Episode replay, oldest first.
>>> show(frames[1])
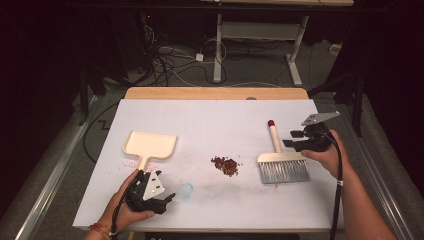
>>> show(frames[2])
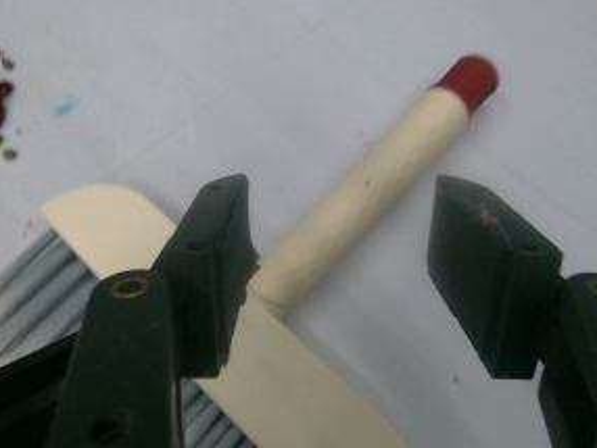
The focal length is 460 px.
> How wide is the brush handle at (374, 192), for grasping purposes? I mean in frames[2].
Approximately 2.1 centimetres.
